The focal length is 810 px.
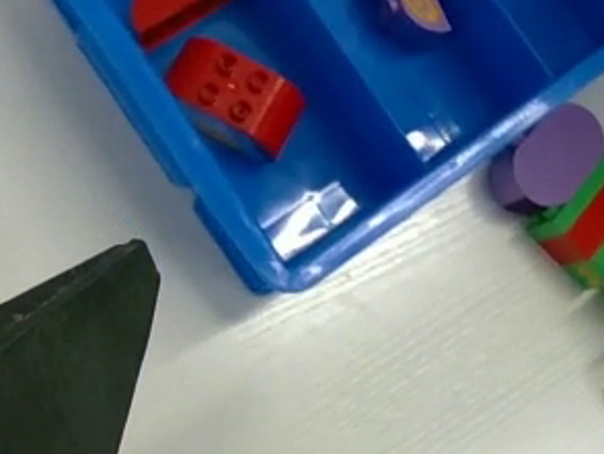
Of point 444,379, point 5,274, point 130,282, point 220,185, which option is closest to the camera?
point 130,282

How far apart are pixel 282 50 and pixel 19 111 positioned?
12.6 centimetres

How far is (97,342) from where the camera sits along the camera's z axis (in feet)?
0.432

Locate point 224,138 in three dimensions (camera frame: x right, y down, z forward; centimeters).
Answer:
(-3.5, -4.1, 38.2)

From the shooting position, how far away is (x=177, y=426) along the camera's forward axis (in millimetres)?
380

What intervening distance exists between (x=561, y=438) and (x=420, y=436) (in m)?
0.078

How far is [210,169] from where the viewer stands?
317 mm

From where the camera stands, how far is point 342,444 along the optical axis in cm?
39.2

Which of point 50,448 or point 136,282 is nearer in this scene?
point 50,448

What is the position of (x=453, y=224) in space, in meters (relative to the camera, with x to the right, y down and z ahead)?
(0.080, -0.001, 0.419)

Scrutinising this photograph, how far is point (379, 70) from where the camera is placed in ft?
1.376

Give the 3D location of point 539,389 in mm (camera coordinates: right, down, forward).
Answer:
(124, 85, 414)

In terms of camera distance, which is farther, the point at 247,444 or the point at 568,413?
the point at 568,413

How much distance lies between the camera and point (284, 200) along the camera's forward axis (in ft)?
1.315

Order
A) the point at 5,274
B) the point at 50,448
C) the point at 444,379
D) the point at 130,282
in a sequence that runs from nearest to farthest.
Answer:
the point at 50,448, the point at 130,282, the point at 5,274, the point at 444,379

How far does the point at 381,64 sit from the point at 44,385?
33.3 centimetres

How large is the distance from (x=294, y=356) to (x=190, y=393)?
0.165 ft

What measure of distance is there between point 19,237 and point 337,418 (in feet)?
0.548

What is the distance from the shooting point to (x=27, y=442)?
0.110 metres

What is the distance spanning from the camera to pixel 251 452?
38.4cm

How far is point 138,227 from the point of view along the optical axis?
15.33 inches

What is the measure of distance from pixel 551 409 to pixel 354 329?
0.114 metres

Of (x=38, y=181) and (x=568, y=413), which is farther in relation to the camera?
(x=568, y=413)
